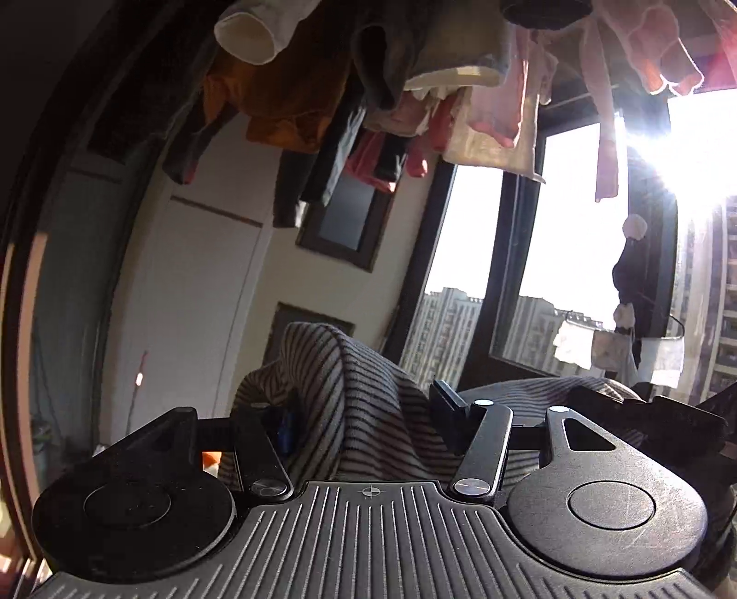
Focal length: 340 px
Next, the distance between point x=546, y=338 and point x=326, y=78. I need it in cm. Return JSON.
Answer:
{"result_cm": 104.6}
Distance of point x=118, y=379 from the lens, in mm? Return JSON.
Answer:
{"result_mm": 1374}
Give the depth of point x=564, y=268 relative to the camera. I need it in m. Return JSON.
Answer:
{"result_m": 1.090}
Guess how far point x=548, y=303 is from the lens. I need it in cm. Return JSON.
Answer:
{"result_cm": 112.2}
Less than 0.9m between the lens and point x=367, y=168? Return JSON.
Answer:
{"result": false}
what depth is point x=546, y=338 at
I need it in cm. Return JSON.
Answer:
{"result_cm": 109.2}
